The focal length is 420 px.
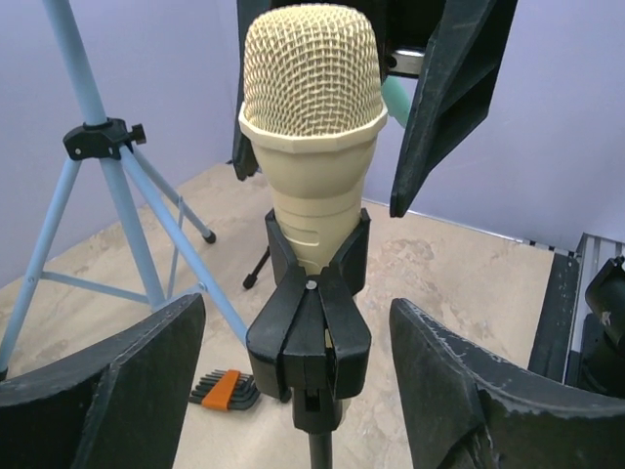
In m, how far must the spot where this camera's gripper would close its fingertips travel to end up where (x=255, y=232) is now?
0.591

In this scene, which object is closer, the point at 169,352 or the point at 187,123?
the point at 169,352

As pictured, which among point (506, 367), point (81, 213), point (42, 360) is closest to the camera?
point (506, 367)

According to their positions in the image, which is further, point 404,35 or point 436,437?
point 404,35

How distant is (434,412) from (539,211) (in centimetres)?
71.1

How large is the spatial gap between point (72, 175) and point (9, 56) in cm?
30.4

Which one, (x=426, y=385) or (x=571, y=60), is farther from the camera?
(x=571, y=60)

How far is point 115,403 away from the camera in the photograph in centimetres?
8.1

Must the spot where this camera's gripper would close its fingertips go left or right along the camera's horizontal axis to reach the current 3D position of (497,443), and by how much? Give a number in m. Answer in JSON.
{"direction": "right", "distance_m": 0.033}

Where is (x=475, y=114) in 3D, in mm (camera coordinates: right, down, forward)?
(71, -52, 181)

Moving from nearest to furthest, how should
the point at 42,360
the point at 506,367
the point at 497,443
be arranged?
the point at 497,443 → the point at 506,367 → the point at 42,360

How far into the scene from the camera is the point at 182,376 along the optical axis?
12.2 cm

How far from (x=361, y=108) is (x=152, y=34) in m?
0.748

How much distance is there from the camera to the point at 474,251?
66.6 centimetres

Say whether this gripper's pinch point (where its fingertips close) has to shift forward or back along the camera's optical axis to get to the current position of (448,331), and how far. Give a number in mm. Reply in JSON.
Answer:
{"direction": "back", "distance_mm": 40}

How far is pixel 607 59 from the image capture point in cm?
54.9

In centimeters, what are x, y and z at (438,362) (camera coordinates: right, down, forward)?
(2.7, 2.7, 8.9)

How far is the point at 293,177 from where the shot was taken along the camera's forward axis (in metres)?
0.140

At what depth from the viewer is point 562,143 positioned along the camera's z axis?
2.069ft

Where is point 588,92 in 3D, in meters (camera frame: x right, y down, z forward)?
(0.385, -0.198, 0.580)

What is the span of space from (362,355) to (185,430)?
1.250 ft

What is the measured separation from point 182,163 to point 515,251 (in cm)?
65.4

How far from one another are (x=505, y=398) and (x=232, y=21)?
916 millimetres

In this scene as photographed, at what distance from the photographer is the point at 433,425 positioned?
0.094m

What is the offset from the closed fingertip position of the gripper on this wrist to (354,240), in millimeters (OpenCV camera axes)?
(22, -23, 16)

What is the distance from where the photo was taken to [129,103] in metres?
0.740

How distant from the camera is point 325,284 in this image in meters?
0.151
